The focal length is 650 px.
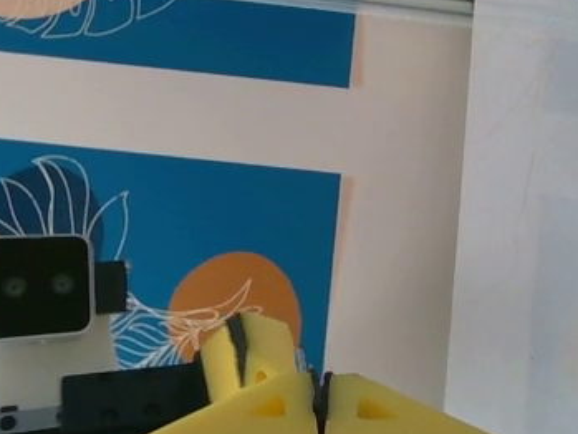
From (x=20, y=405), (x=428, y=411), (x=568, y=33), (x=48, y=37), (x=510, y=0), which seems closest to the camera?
(x=428, y=411)

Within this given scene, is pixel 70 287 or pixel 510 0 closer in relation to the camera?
pixel 70 287

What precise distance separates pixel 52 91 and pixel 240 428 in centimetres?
79.0

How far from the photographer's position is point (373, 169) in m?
0.80

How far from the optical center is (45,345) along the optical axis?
10.50 inches

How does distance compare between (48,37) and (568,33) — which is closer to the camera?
(568,33)

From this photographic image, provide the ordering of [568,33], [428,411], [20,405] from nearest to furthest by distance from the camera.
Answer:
[428,411], [20,405], [568,33]

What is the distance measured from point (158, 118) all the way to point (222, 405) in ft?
2.43

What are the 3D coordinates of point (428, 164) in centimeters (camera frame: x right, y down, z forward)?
(17.3, -6.5, 79.6)

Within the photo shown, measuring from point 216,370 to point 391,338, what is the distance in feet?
1.90

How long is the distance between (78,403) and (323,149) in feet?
1.91

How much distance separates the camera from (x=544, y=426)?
1.482 feet

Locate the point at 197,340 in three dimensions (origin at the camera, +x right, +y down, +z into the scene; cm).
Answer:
(-10.6, 14.4, 78.1)

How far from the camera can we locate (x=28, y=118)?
2.593 ft

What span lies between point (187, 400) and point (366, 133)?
0.58 meters

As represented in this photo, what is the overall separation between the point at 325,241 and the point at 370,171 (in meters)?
0.10

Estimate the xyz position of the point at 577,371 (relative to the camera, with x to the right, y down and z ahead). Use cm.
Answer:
(18.2, 9.7, 40.8)

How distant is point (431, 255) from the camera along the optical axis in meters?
0.79

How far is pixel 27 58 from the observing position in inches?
31.23

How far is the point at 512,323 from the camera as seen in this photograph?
0.53 meters

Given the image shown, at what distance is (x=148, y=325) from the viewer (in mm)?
780

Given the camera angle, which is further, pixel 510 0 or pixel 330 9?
pixel 330 9

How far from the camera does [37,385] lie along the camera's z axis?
10.22 inches
